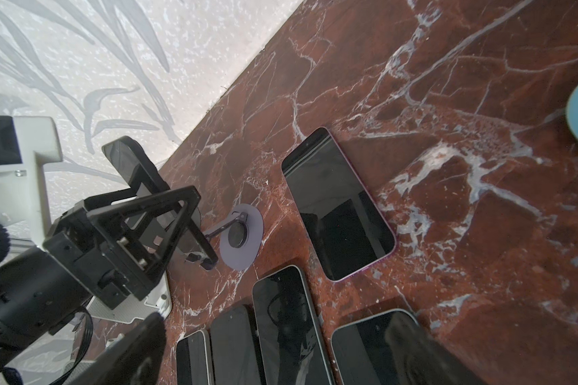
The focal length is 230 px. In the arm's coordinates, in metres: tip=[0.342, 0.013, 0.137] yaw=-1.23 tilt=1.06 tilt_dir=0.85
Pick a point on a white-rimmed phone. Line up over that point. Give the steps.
White-rimmed phone: at (191, 355)
Spot straight below the gripper: (376, 312)
Gap right in the image: about -0.250 m
Gap up in the image: about -0.059 m
Image right, in the arm's axes = (cos(yaw), sin(yaw)) = (cos(-1.23), sin(-1.23)) = (0.334, -0.942)
Image up, in the arm's axes = (-sin(yaw), cos(yaw)) = (0.942, 0.334)
Move = gap right * image right + gap up * image up = -0.250 * (0.334, -0.942) + (-0.059) * (0.942, 0.334) = (-0.139, 0.216) m
Goal = tip + move = (0.342, 0.013) + (-0.139, 0.216) = (0.203, 0.229) m
Distance to move = sqrt((-0.139)^2 + 0.216^2) = 0.257 m
Lined up to begin with (within 0.02 m)? 0.257 >= 0.02, so no
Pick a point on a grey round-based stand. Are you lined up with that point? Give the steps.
Grey round-based stand: at (240, 240)
Spot straight below the gripper: (376, 312)
Gap right in the image: about -0.165 m
Gap up in the image: about 0.076 m
Image right, in the arm's axes = (cos(yaw), sin(yaw)) = (cos(-1.23), sin(-1.23)) = (0.334, -0.942)
Image up, in the arm's axes = (-sin(yaw), cos(yaw)) = (0.942, 0.334)
Move = gap right * image right + gap up * image up = -0.165 * (0.334, -0.942) + 0.076 * (0.942, 0.334) = (0.016, 0.181) m
Goal = tip + move = (0.342, 0.013) + (0.016, 0.181) = (0.358, 0.194) m
Distance to move = sqrt(0.016^2 + 0.181^2) = 0.182 m
Lined up (within 0.02 m)? 0.182 >= 0.02, so no
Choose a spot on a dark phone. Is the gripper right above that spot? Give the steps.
Dark phone: at (236, 359)
Spot straight below the gripper: (376, 312)
Gap right in the image: about -0.161 m
Gap up in the image: about -0.051 m
Image right, in the arm's axes = (cos(yaw), sin(yaw)) = (cos(-1.23), sin(-1.23)) = (0.334, -0.942)
Image up, in the arm's axes = (-sin(yaw), cos(yaw)) = (0.942, 0.334)
Move = gap right * image right + gap up * image up = -0.161 * (0.334, -0.942) + (-0.051) * (0.942, 0.334) = (-0.102, 0.135) m
Goal = tip + move = (0.342, 0.013) + (-0.102, 0.135) = (0.240, 0.148) m
Distance to move = sqrt((-0.102)^2 + 0.135^2) = 0.169 m
Lined up (within 0.02 m)? 0.169 >= 0.02, so no
